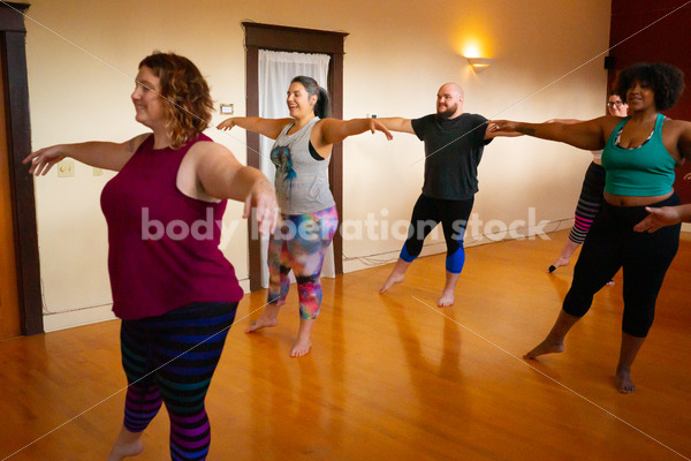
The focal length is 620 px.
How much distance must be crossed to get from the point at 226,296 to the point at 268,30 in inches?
126

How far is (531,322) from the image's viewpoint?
3699 mm

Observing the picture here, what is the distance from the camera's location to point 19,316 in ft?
11.4

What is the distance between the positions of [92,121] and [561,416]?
2.89 metres

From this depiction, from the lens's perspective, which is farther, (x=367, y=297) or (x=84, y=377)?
(x=367, y=297)

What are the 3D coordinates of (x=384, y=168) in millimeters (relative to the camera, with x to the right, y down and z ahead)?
(327, -523, 5258)

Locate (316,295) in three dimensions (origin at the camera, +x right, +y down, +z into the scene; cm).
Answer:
(-15, 33, 313)

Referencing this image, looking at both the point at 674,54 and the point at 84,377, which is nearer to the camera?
the point at 84,377

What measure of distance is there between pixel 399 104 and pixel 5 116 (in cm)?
307

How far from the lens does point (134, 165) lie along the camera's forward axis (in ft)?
4.98

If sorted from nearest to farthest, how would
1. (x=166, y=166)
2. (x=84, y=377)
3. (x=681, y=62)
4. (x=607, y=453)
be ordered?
(x=166, y=166) < (x=607, y=453) < (x=84, y=377) < (x=681, y=62)

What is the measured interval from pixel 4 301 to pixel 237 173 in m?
2.66

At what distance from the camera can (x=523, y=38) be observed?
6.57m

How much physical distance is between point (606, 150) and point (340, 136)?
1138mm

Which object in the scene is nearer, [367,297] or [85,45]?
[85,45]

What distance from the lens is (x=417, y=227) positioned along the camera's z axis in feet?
13.4

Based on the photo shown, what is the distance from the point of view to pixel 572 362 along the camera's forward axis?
302cm

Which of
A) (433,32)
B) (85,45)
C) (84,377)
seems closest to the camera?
(84,377)

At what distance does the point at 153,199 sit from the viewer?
1.42 meters

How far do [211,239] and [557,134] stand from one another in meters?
1.68

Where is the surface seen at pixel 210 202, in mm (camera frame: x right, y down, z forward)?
(-328, -68, 1503)

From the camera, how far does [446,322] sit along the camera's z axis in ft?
12.1

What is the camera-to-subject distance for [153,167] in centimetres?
147
